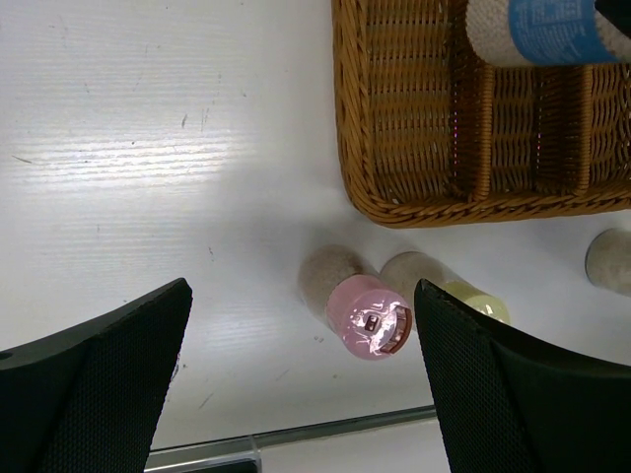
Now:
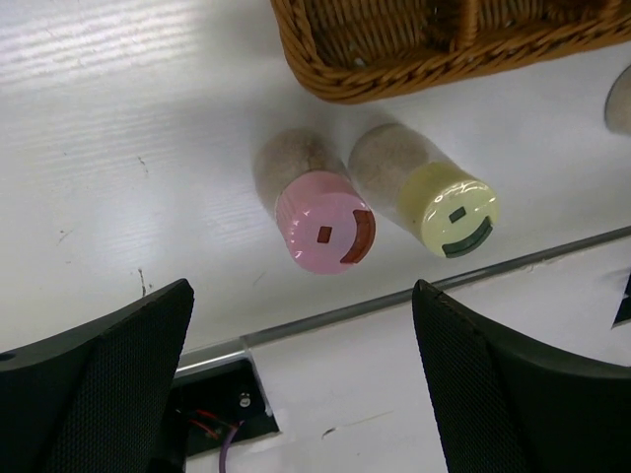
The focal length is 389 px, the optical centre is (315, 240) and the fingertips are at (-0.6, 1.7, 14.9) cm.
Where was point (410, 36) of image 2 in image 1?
[435, 189]
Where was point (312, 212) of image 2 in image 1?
[364, 303]
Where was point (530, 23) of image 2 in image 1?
[524, 191]
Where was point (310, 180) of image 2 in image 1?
[359, 280]
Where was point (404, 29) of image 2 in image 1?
[431, 183]
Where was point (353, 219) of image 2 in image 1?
[395, 313]
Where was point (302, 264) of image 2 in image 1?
[350, 348]
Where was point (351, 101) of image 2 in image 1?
[394, 225]
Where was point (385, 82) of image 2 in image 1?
[422, 216]
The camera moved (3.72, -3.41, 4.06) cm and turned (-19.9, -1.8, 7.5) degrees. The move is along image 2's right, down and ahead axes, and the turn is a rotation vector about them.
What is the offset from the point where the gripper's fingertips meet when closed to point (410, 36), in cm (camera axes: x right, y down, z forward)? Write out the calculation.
Match in image 1: (435, 189)
Lens distortion: small
Without the rotation = (435, 189) rotated by (19.9, 1.8, -7.5) degrees = (446, 18)
Disparity in x = 446 - 410 = 36 px
Pixels from centre = 446 - 315 = 131 px
Depth = (focal length · move right - pixels from centre · move ahead) / disparity = (389 · 3.72 - 131 · 4.06) / 36 = (1447.08 - 531.86) / 36 = 915.22 / 36 = 25.4 cm
Right of the camera = (x - centre x) · depth / focal length = (410 - 315) · 25.4 / 389 = 6.2 cm
Down from the camera = (y - centre y) · depth / focal length = (36 - 240) · 25.4 / 389 = -13.3 cm
Offset = (right, down, depth) - fingertips = (6.2, -13.3, 25.4) - (-0.6, 1.7, 14.9) = (6.8, -15.0, 10.5) cm
If I closed now, would that point be between the fingertips? no
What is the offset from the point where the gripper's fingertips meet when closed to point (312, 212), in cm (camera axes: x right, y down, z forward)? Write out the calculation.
Match in image 1: (364, 303)
Lens distortion: small
Without the rotation = (364, 303) rotated by (19.9, 1.8, -7.5) degrees = (376, 159)
Disparity in x = 376 - 312 = 64 px
Pixels from centre = 376 - 315 = 61 px
Depth = (focal length · move right - pixels from centre · move ahead) / disparity = (389 · 3.72 - 61 · 4.06) / 64 = (1447.08 - 247.66) / 64 = 1199.42 / 64 = 18.7 cm
Right of the camera = (x - centre x) · depth / focal length = (312 - 315) · 18.7 / 389 = -0.1 cm
Down from the camera = (y - centre y) · depth / focal length = (212 - 240) · 18.7 / 389 = -1.3 cm
Offset = (right, down, depth) - fingertips = (-0.1, -1.3, 18.7) - (-0.6, 1.7, 14.9) = (0.5, -3.0, 3.8) cm
If I closed now, would that point be between the fingertips? no
